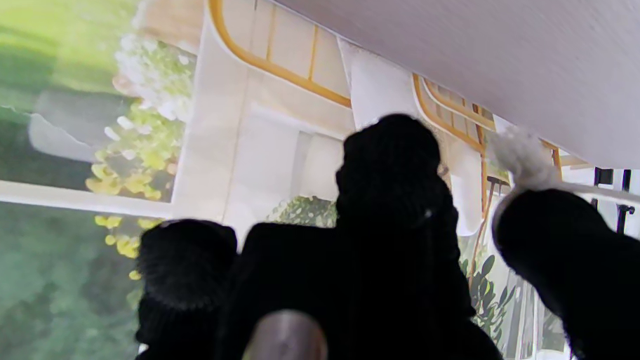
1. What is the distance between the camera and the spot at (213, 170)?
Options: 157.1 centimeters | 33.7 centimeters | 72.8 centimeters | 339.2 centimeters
33.7 centimeters
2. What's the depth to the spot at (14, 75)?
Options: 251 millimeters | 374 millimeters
251 millimeters
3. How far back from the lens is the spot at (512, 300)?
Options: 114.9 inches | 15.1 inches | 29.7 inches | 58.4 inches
29.7 inches
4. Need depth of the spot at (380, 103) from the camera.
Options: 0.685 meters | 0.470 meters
0.470 meters
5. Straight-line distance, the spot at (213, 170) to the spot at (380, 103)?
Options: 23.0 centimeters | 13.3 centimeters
23.0 centimeters
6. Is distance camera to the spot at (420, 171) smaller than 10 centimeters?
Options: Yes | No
Yes
